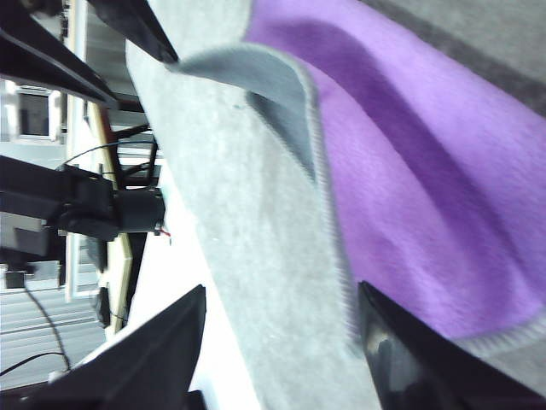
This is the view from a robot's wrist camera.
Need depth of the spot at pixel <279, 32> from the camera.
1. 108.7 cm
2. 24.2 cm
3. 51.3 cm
2

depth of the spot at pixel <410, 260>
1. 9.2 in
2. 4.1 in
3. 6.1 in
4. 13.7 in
3

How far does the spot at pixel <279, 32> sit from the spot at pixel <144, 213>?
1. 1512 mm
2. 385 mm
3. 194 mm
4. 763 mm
2

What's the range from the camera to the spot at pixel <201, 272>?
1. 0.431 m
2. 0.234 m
1

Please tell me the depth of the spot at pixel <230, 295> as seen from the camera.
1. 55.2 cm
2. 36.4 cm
2

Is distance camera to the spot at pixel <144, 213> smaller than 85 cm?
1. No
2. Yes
2

